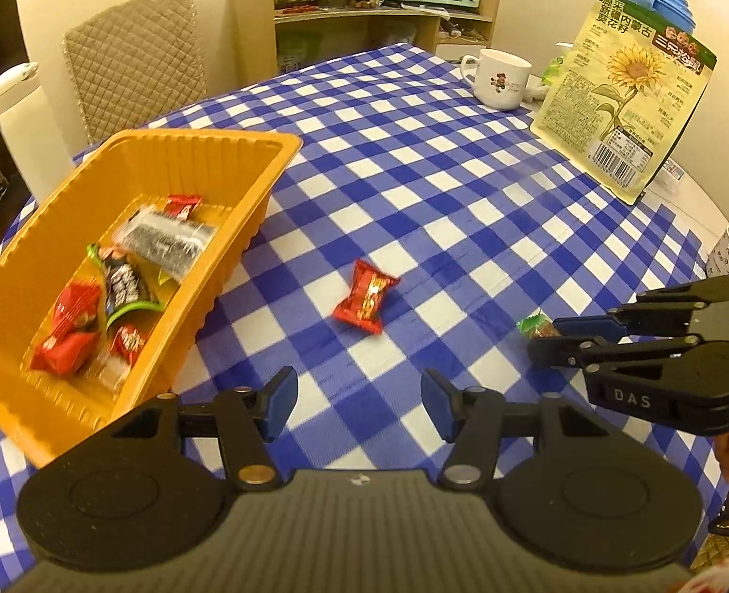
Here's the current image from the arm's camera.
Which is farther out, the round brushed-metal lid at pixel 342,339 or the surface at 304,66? Round brushed-metal lid not found
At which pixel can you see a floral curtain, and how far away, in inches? No floral curtain in this image
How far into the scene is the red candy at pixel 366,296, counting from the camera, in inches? Around 8.7in
